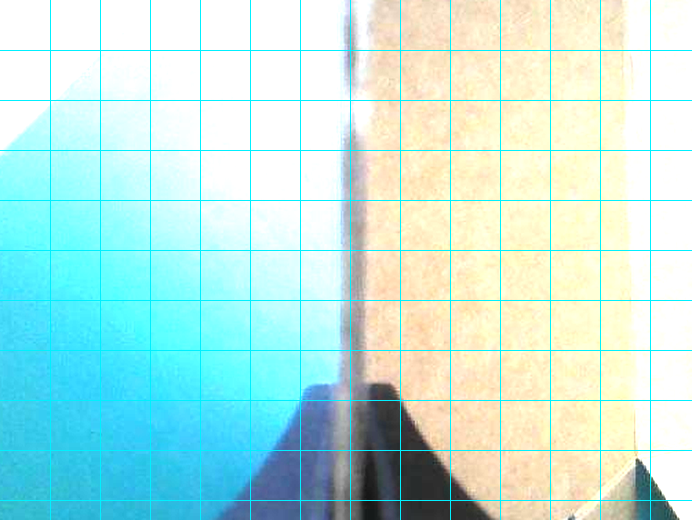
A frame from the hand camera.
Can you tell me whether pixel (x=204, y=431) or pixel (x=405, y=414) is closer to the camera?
In the comparison between pixel (x=204, y=431) and pixel (x=405, y=414), the closer to the camera is pixel (x=405, y=414).
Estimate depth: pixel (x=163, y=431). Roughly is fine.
Looking through the camera, pixel (x=163, y=431) is about 37 cm away.
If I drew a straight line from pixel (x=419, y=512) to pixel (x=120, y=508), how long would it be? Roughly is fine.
The actual distance between pixel (x=419, y=512) and pixel (x=120, y=508) is close to 33 cm.
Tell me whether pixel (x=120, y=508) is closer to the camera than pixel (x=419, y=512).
Nope
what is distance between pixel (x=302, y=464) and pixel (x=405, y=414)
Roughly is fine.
Going straight from pixel (x=302, y=464) to pixel (x=405, y=414) covers 2 cm.
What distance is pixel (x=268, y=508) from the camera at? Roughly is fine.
Pixel (x=268, y=508) is at a depth of 8 cm.
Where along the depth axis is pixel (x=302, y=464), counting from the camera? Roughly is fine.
Seen from the camera, pixel (x=302, y=464) lies at a depth of 9 cm.
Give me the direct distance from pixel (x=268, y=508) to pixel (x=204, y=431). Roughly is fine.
The Euclidean distance from pixel (x=268, y=508) to pixel (x=204, y=431) measures 30 cm.
